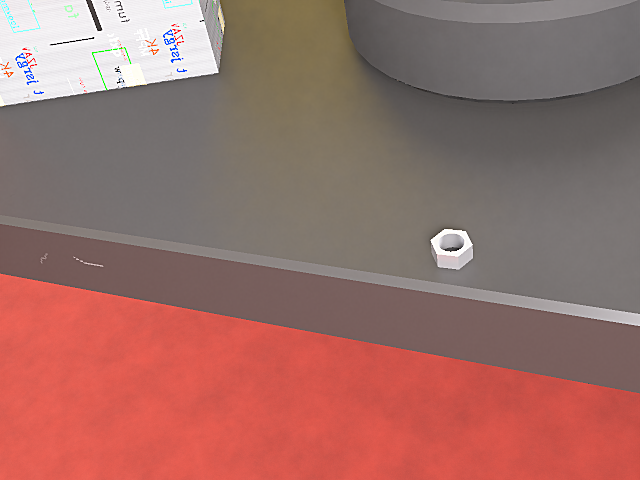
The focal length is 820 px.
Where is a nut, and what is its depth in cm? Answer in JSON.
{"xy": [451, 241], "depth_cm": 21.9}
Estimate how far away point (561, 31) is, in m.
0.240
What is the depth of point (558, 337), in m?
0.207
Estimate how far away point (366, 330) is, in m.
0.234
